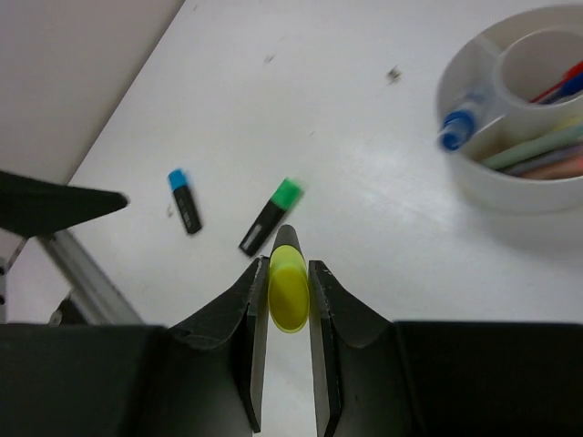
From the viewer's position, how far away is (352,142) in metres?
0.425

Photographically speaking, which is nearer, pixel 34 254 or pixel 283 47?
pixel 283 47

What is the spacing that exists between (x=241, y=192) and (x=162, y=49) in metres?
0.387

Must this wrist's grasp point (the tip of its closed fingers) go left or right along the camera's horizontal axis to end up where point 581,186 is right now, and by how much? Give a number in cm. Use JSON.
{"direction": "right", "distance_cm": 20.0}

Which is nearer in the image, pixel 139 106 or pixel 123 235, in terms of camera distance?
pixel 123 235

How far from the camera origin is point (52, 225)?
9.15 inches

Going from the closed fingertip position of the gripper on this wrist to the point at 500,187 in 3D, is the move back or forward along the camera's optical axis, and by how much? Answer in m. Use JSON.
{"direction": "forward", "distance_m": 0.117}

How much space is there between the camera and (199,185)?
20.38 inches

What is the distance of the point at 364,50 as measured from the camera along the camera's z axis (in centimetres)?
45.6

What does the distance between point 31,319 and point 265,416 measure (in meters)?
0.475

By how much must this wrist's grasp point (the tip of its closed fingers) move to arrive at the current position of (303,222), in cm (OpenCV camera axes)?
(1.8, -1.4, 27.2)

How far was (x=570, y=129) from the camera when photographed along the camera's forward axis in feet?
0.775

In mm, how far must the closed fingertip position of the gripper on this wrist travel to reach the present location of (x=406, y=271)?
237

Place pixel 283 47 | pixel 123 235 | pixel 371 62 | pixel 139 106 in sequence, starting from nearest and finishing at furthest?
pixel 371 62
pixel 283 47
pixel 123 235
pixel 139 106

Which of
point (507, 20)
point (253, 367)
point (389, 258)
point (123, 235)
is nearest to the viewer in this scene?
point (253, 367)

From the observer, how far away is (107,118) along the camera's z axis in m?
0.699

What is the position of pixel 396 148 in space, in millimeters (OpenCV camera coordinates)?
(120, -75, 396)

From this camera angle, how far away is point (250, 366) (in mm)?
75

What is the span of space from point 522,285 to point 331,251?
18.0 centimetres

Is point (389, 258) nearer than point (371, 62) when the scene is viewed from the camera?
Yes

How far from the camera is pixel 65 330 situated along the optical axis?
34mm

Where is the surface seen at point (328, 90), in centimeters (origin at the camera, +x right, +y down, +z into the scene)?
(5.2, -16.4, 46.4)

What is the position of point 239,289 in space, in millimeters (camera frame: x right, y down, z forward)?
(-15, 22, 106)

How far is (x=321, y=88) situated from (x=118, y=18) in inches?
16.81

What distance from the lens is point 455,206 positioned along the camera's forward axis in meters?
0.350

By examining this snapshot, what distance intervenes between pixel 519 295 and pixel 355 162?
20.9 centimetres

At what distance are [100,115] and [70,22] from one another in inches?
6.37
